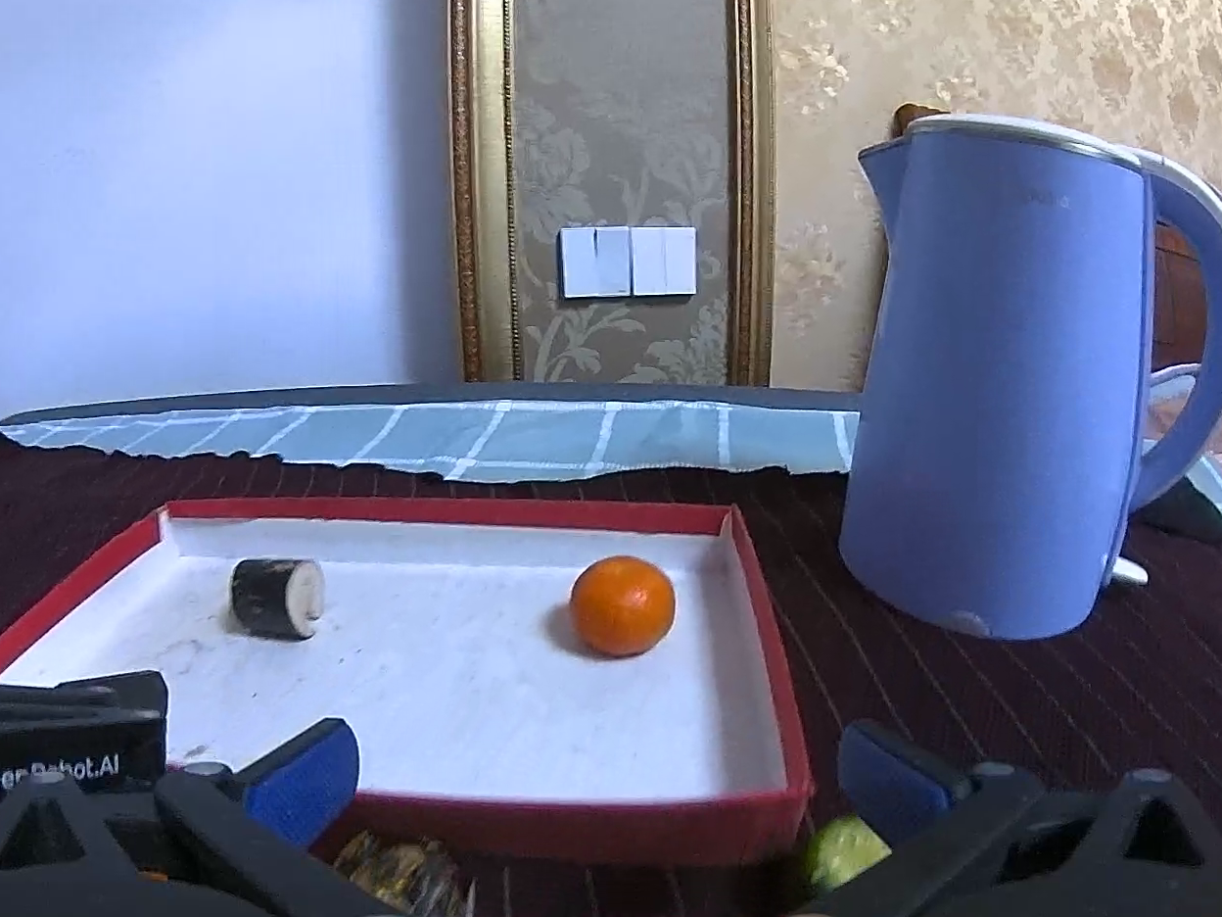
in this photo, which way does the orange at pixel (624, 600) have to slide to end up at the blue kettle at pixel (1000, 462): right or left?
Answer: Right.
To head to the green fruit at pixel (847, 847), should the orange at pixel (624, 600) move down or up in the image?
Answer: Down.
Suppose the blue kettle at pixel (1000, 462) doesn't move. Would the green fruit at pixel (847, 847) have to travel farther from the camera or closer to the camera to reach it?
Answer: Farther.
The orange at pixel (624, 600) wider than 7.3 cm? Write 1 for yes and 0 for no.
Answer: 0
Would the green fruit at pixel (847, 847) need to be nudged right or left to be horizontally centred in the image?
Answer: Left.
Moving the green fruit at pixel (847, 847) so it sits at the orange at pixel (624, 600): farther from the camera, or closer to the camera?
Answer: Farther.
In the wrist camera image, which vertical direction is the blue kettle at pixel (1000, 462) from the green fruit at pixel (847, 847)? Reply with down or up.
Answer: Up.
